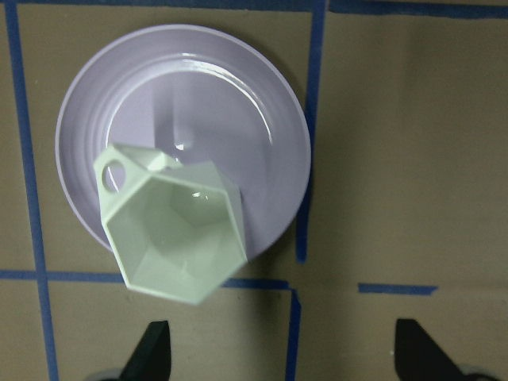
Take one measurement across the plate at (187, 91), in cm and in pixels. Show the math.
Actual span ≈ 20.4 cm
Edges: (57, 130), (309, 147)
Span in the image = √((309 - 57)² + (147 - 130)²) = 253 px
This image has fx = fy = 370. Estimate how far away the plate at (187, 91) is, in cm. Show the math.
Distance from the camera = focal length × actual span / span in the image = 370 × 20.4 / 253 = 29.8 cm
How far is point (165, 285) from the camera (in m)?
0.27
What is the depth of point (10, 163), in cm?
32.8
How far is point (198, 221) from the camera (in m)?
0.33
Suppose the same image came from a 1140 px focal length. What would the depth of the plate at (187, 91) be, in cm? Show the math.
Distance from the camera = focal length × actual span / span in the image = 1140 × 20.4 / 253 = 91.9 cm
